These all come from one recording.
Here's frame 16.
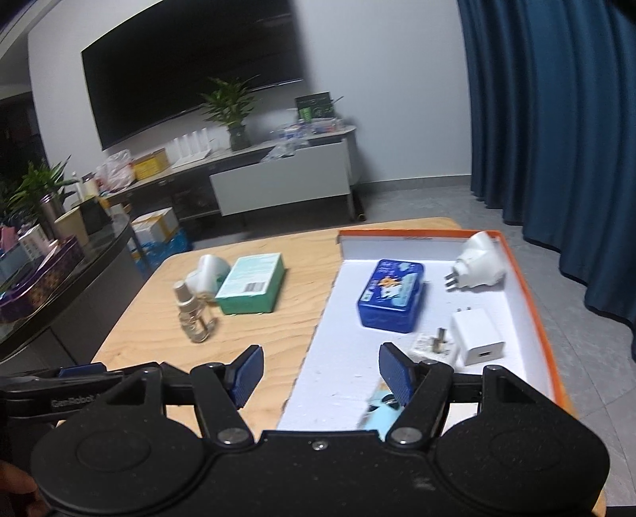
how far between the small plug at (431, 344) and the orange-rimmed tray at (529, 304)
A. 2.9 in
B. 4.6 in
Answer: B. 4.6 in
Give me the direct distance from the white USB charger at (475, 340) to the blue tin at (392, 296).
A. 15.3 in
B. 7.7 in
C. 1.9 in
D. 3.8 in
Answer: D. 3.8 in
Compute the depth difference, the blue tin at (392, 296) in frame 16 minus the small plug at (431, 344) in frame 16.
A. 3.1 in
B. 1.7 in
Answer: A. 3.1 in
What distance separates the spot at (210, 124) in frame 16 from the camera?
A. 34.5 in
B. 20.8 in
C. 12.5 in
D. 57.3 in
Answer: D. 57.3 in
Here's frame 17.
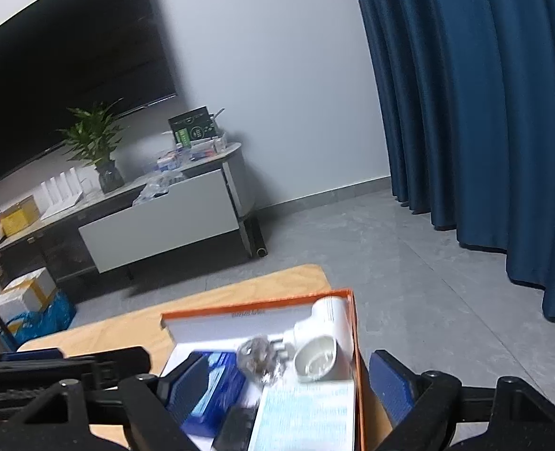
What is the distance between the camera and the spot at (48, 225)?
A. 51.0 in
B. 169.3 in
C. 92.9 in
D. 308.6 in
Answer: A. 51.0 in
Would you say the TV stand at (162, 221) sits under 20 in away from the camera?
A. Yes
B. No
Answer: B. No
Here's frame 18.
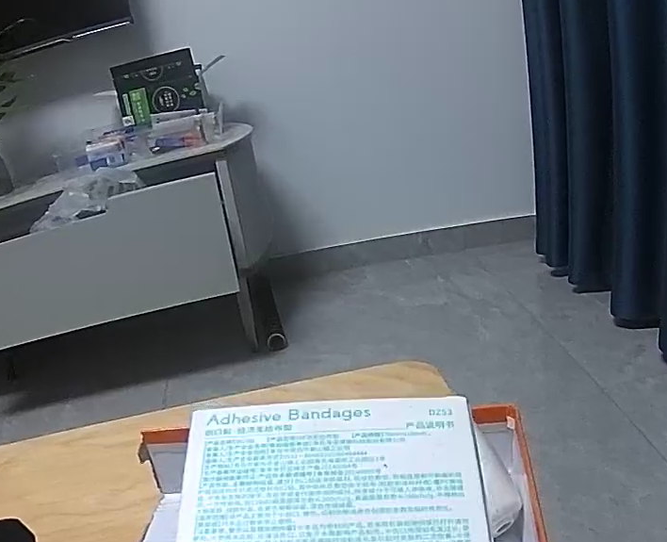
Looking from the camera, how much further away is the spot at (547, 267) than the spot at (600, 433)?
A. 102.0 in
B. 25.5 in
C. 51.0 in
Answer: B. 25.5 in
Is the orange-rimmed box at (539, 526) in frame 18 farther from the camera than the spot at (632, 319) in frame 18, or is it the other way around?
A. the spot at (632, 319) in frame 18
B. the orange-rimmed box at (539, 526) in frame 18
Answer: A. the spot at (632, 319) in frame 18
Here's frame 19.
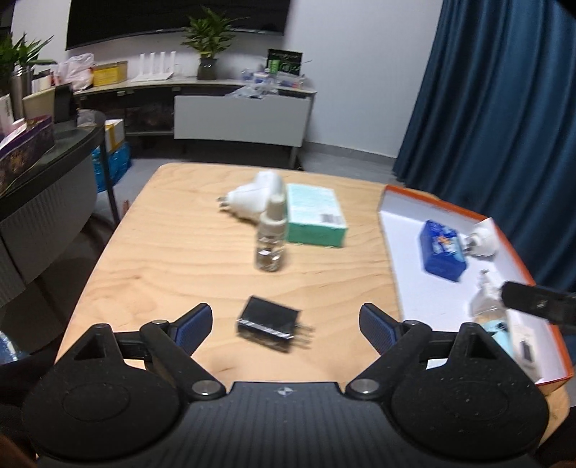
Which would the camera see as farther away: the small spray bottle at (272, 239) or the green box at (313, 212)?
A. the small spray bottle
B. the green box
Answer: B. the green box
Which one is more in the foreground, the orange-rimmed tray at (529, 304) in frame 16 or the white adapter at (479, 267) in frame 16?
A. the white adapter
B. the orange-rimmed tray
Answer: B. the orange-rimmed tray
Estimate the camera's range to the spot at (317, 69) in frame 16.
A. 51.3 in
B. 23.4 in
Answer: A. 51.3 in
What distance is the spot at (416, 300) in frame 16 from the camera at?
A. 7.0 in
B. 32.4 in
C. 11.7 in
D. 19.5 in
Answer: C. 11.7 in
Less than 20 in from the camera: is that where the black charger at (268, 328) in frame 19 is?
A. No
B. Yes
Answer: B. Yes
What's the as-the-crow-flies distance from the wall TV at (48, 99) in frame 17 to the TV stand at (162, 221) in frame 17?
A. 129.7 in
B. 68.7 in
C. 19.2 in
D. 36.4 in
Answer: D. 36.4 in
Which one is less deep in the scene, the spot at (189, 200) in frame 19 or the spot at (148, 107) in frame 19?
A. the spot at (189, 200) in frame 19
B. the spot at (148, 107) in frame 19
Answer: A. the spot at (189, 200) in frame 19
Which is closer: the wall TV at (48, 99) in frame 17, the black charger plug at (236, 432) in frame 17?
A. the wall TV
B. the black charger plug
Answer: B. the black charger plug
